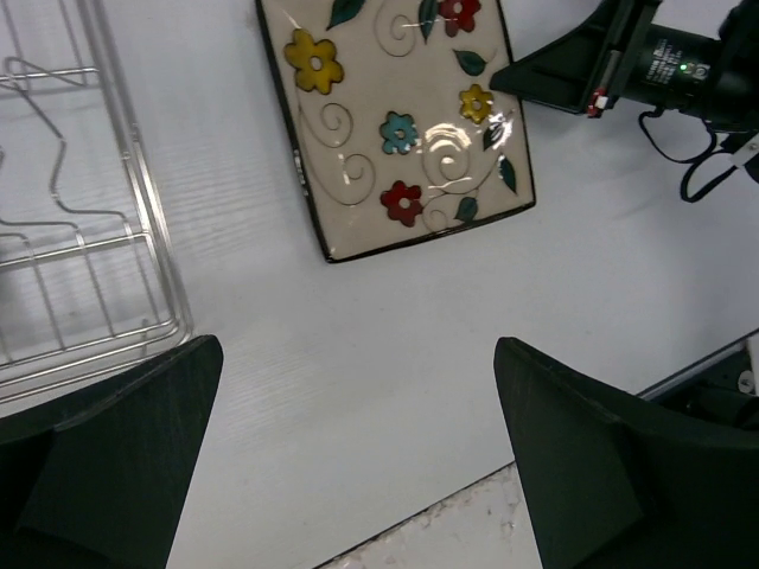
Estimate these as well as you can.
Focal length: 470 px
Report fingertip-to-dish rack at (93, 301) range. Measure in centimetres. I'd put it at 26.0 cm.
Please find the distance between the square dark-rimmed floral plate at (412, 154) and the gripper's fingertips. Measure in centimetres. I estimate 27.2 cm.
